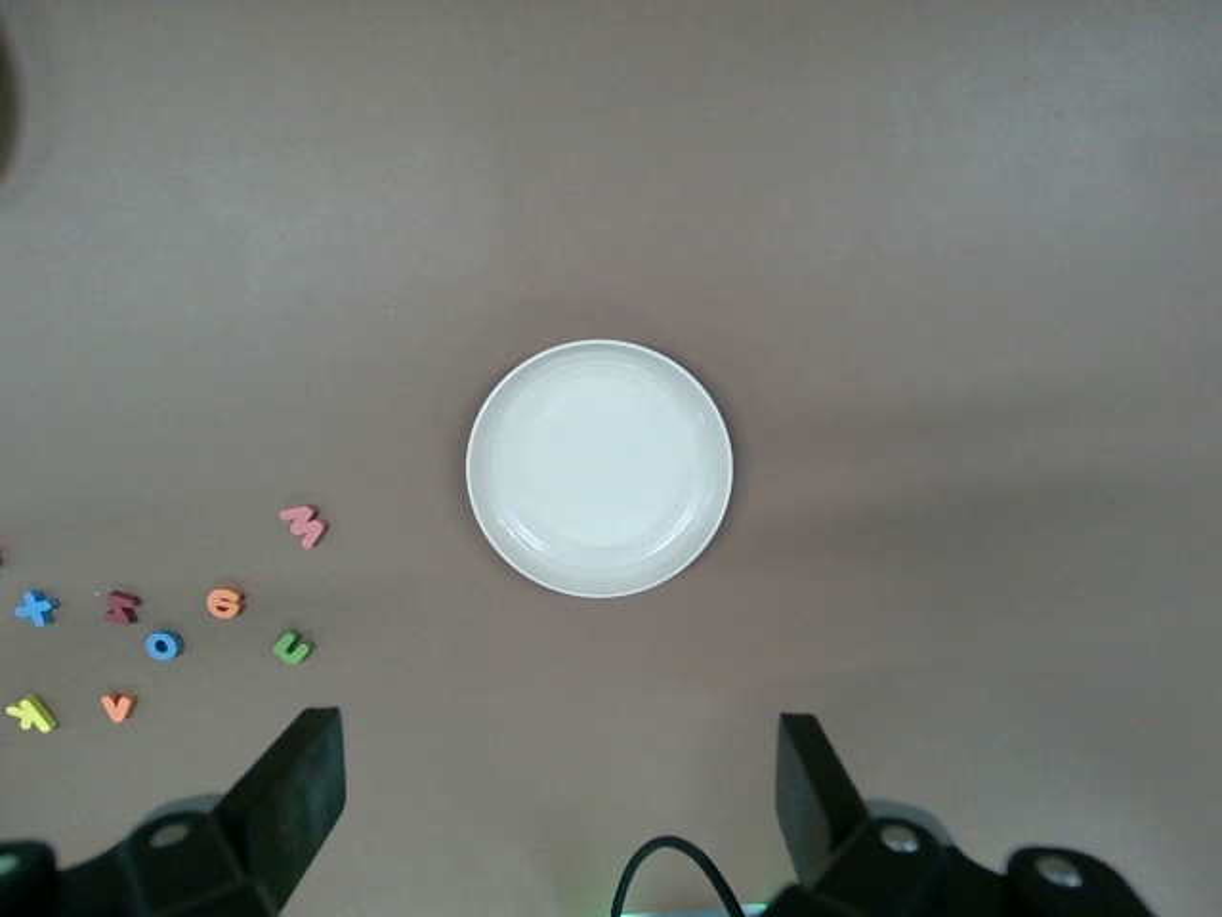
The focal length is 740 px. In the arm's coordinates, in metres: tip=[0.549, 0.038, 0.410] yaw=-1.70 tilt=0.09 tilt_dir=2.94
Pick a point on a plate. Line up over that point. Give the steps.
Plate: at (600, 463)
Spot straight below the gripper: (599, 429)
Gap right in the image: about 0.000 m
Gap up in the image: about -0.026 m
Image right, in the arm's axes = (cos(yaw), sin(yaw)) = (cos(-1.70), sin(-1.70)) = (-0.129, -0.992)
Image up, in the arm's axes = (-sin(yaw), cos(yaw)) = (0.992, -0.129)
Move = gap right * image right + gap up * image up = 0.000 * (-0.129, -0.992) + (-0.026) * (0.992, -0.129) = (-0.026, 0.003) m
Target = tip + move = (0.549, 0.038) + (-0.026, 0.003) = (0.523, 0.041) m
Distance to move = sqrt((-0.026)^2 + 0.003^2) = 0.026 m
Lined up before moving (within 0.02 m)? 0.026 >= 0.02, so no
